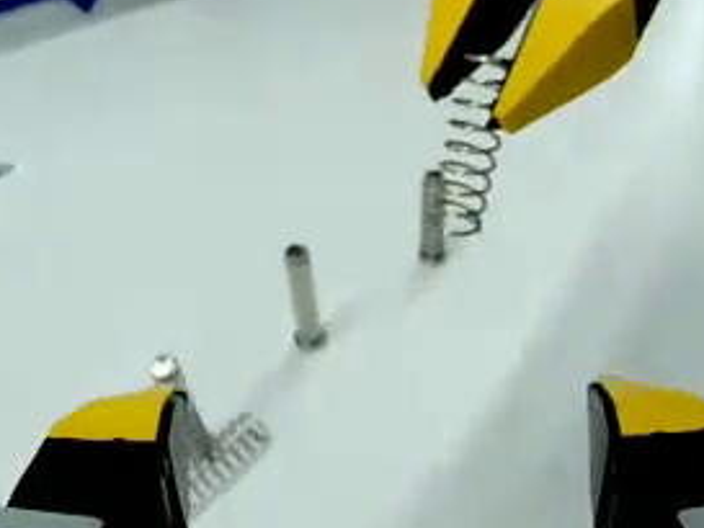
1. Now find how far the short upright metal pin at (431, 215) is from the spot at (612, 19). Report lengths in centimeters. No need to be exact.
20 cm
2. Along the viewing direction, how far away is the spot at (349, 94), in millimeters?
556 mm
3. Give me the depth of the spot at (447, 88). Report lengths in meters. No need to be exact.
0.14 m
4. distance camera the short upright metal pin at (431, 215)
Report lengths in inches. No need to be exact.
12 in
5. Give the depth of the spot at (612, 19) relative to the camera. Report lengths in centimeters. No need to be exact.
11 cm
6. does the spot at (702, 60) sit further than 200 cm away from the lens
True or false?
False
